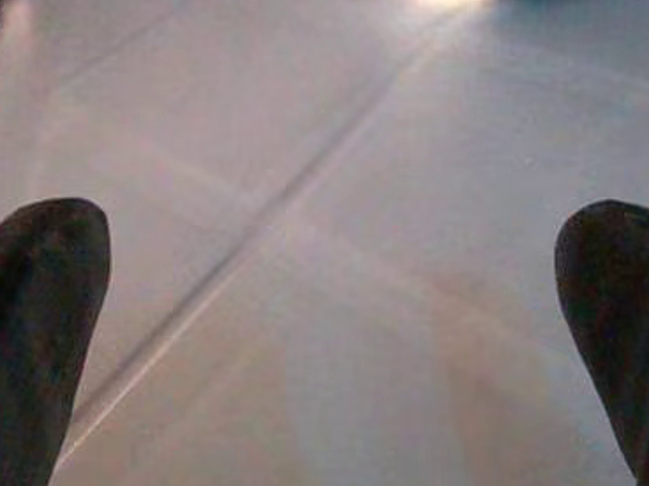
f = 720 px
I need to know if the spot at pixel (36, 254) is closer than 3.4cm to the camera. (yes/no)
=> no
I need to know if the spot at pixel (180, 395) is closer than 40cm to the camera. (yes/no)
=> yes
I need to know if the spot at pixel (485, 34) is closer than 10cm to the camera. (yes/no)
=> no
I need to know if the spot at pixel (194, 180) is closer than 10cm to the camera. (yes/no)
=> no
I need to know if the spot at pixel (422, 9) is closer than 18cm to the camera. (yes/no)
=> no
I need to know if the spot at pixel (194, 375) is closer than 8cm to the camera. (yes/no)
=> no
Give the depth of the spot at pixel (372, 147) relative to the camera. Use centimetres. No need to be exact.
=> 22
How far do you reckon the spot at pixel (372, 147) is from the spot at pixel (36, 254) (centimetres)? No need to be exact.
=> 15
